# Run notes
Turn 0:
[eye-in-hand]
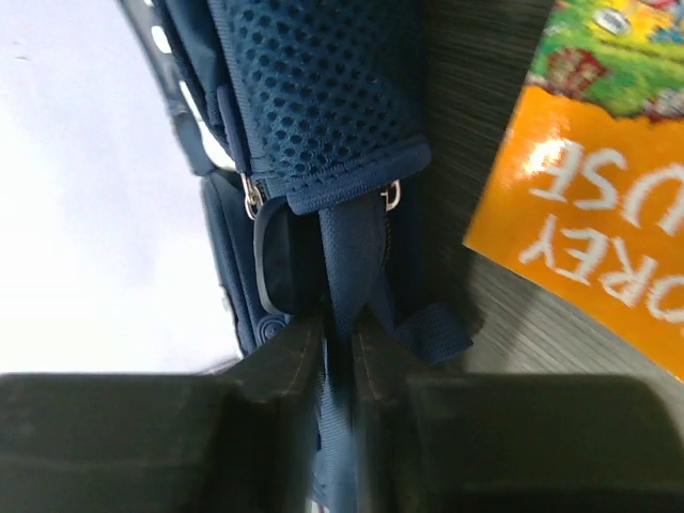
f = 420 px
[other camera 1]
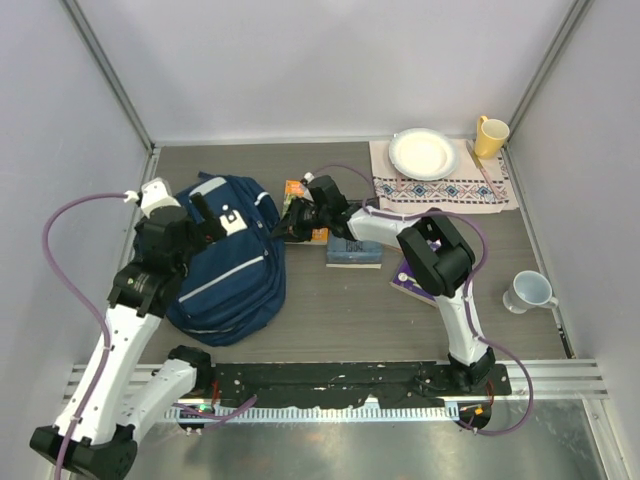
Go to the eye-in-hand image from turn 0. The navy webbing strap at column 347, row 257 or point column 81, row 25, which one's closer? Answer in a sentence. The navy webbing strap at column 347, row 257 is the nearer one.
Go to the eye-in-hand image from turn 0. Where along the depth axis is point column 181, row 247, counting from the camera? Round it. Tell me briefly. Somewhere near 61 cm.
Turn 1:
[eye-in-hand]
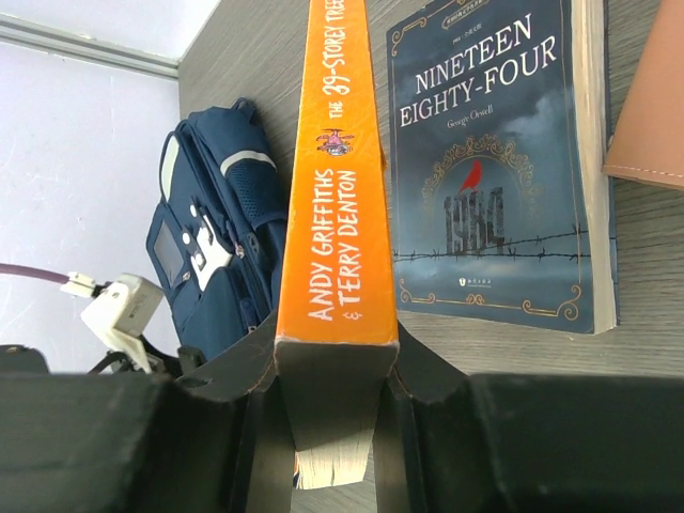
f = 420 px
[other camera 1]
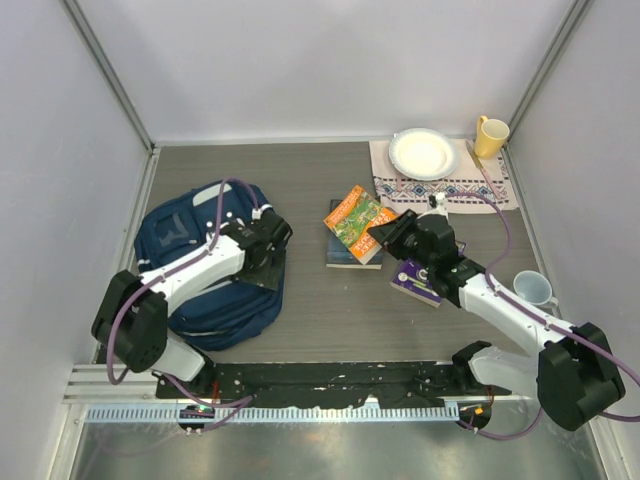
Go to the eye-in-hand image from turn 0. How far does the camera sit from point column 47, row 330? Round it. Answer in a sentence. Its depth is about 58 cm.
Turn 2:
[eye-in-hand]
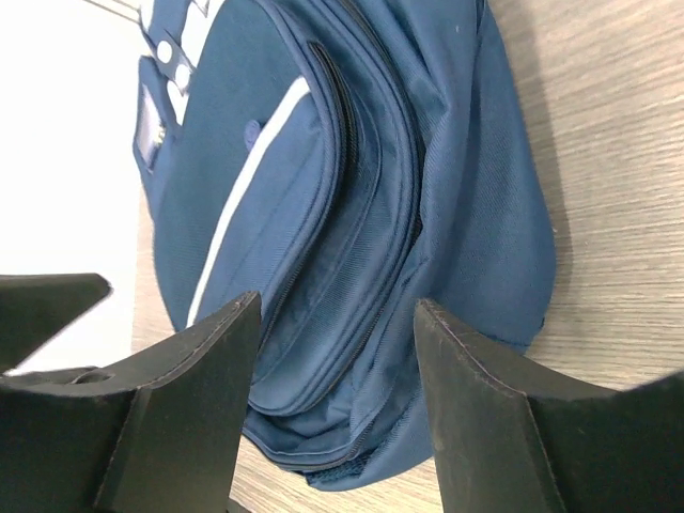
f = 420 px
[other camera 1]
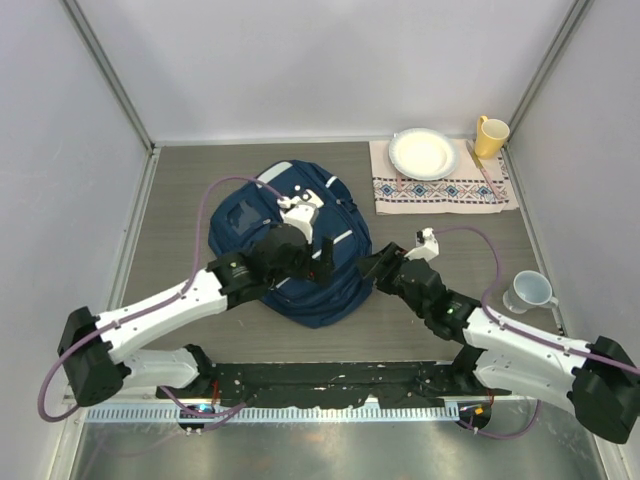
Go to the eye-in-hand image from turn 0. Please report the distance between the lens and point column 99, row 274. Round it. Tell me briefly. Roughly 57 cm from the viewpoint.
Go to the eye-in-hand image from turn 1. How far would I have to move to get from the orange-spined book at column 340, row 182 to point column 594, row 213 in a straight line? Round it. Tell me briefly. approx 15 cm
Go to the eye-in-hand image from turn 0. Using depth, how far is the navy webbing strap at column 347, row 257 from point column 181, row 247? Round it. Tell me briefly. Somewhere around 55 cm.
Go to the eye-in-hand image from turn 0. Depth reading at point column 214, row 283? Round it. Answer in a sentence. It's 68 cm away.
